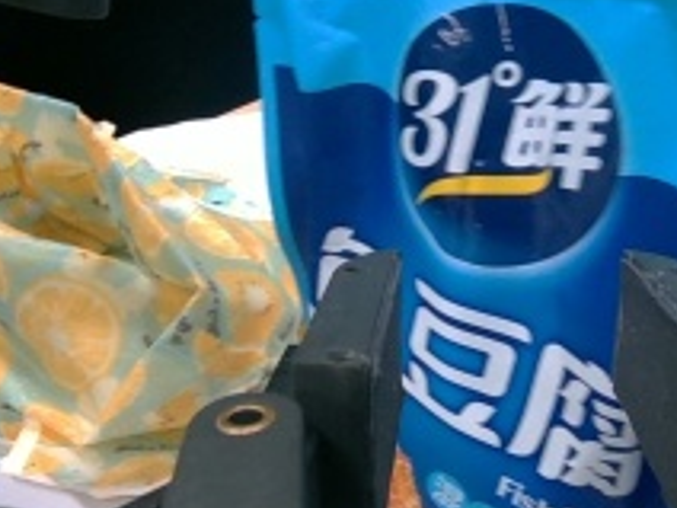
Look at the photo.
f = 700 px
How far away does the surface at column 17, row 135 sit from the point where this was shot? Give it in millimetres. The surface at column 17, row 135 sits about 443 mm away.
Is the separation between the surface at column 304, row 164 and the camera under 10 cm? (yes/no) No.
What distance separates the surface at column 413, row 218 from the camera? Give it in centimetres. The camera is 19.0 cm from the surface at column 413, row 218.
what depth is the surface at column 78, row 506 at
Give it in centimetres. It's about 35.2 cm away.
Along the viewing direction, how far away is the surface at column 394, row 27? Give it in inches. Depth: 7.0 in.
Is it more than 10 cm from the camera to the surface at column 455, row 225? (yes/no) Yes.
